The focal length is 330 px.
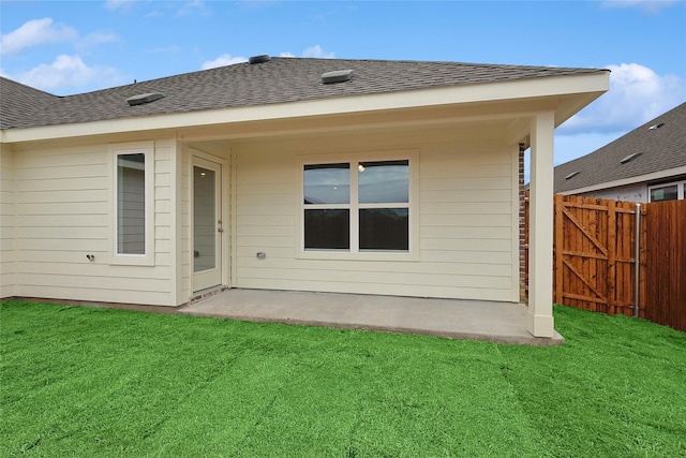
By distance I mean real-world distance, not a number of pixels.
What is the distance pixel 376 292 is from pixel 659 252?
3.66 meters

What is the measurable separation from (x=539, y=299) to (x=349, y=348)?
6.40ft

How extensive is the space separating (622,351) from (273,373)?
10.7 feet

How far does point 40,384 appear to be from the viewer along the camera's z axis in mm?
2469

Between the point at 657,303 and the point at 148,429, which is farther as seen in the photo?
the point at 657,303

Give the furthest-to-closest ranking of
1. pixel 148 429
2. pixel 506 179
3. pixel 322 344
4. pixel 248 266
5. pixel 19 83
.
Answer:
pixel 19 83 → pixel 248 266 → pixel 506 179 → pixel 322 344 → pixel 148 429

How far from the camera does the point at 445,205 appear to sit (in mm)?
4934

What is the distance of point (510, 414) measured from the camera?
6.88 feet

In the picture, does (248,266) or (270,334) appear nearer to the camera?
(270,334)

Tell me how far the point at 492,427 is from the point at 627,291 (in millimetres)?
3939

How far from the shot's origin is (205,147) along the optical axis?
5.05m

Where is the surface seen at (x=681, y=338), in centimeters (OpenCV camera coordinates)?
(361, 117, 352)

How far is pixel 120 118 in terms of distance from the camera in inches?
172

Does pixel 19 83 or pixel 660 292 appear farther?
pixel 19 83

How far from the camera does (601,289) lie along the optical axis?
4.69 metres

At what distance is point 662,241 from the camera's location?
13.4 ft

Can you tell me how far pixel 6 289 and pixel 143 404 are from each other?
4764 mm

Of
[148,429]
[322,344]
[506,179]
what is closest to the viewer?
[148,429]

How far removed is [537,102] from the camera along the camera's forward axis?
3299 mm

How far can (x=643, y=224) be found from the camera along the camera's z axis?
441 centimetres

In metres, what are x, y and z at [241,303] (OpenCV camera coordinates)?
(-1.45, 1.06, 4.73)

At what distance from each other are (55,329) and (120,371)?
1792 millimetres

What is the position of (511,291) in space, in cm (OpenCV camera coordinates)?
(243, 89, 474)
